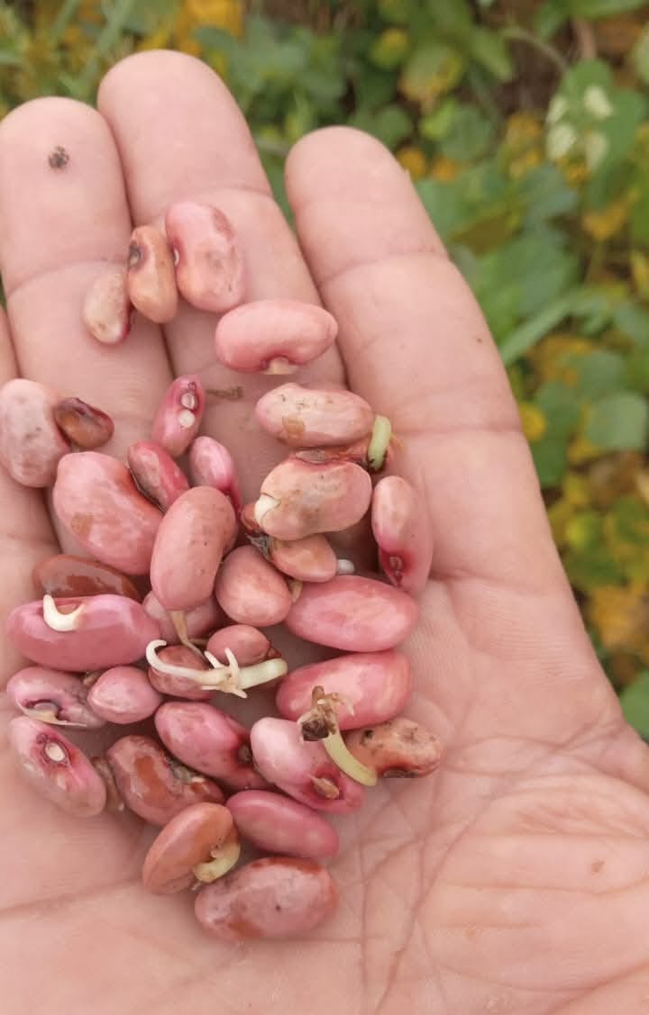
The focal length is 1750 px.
Estimate the true distance between the pink bean seed located at (85, 636) and the spot at pixel (159, 178). (in inches) -> 2.7
Let me know the depth of the pink bean seed located at (85, 636). (in inches) -> 8.2
Which sits in front relative to the camera, the spot at pixel (463, 726) or the spot at pixel (309, 80)? -> spot at pixel (463, 726)
